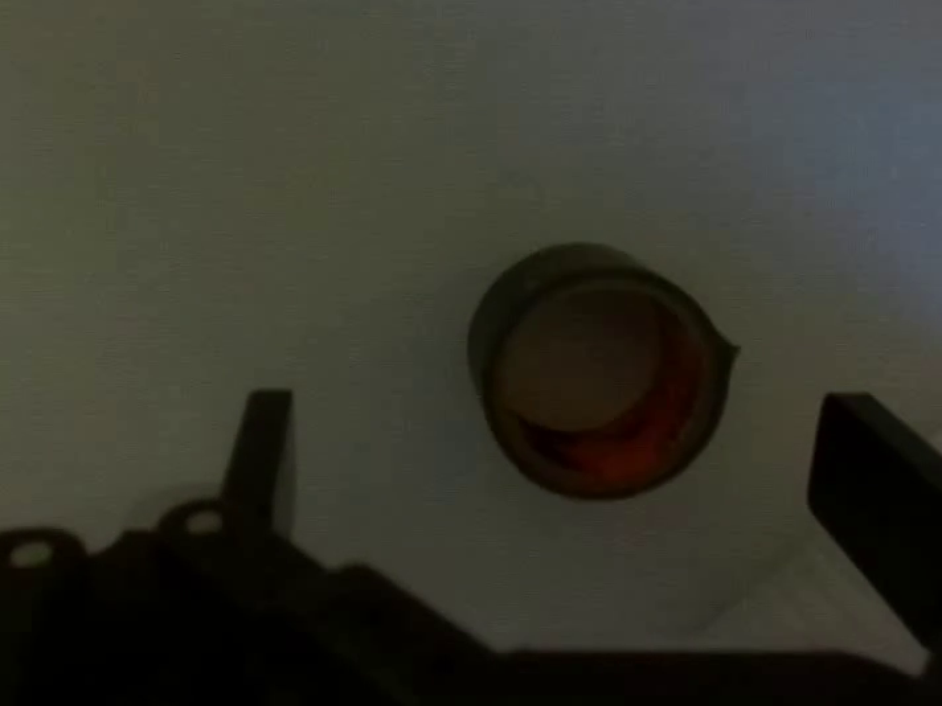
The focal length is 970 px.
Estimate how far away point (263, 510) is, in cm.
12.4
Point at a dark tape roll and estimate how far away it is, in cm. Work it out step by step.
Pixel: (602, 357)
Edge pixels: (499, 276), (687, 464)
Size in the image = sqrt((687 - 499)^2 + (464 - 276)^2) = 266 px
Physical size ≈ 5.3 cm
Distance from the camera = focal length * physical size / size in the image = 970 * 5.3 / 266 = 19.3 cm
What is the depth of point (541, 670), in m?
0.083
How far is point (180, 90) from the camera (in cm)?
20.3
